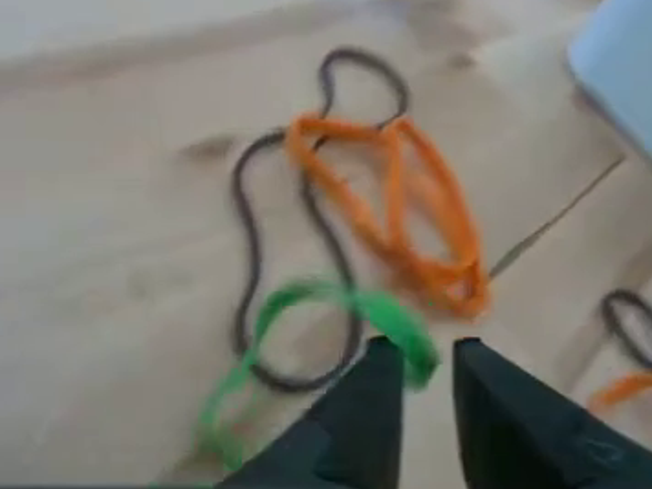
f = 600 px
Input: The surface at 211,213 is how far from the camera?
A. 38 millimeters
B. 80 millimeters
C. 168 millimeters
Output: C
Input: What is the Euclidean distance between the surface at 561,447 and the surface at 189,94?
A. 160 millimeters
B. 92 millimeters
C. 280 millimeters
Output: A
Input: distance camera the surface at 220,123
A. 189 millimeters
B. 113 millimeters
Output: A
